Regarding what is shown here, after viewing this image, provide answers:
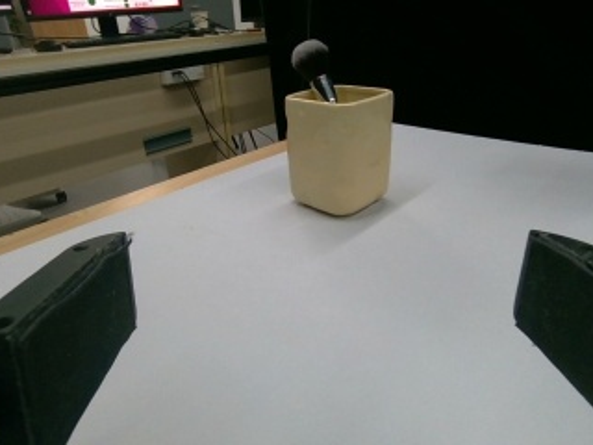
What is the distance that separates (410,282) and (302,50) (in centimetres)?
24.3

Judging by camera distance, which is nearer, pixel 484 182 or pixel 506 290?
pixel 506 290

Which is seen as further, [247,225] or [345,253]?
[247,225]

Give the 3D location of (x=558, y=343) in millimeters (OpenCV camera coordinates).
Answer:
(53, 24, 83)

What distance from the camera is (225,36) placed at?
1.457 m

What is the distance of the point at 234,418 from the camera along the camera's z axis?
0.667 feet

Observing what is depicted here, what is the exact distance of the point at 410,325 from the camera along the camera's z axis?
258mm

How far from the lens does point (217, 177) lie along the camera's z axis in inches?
20.53

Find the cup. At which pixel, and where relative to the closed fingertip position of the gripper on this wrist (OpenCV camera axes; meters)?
(341, 151), offset (0.035, -0.071, 0.245)

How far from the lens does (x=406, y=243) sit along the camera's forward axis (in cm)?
34.7

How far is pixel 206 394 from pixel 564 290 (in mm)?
189

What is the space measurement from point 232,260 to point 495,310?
0.199m

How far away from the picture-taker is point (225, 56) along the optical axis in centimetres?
135.5

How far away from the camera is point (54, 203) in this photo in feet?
6.549

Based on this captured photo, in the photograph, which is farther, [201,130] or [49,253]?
[201,130]

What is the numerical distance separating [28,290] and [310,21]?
58.44 inches

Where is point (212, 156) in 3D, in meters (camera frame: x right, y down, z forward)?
(-0.385, -0.299, 1.816)

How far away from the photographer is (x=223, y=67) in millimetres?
1628
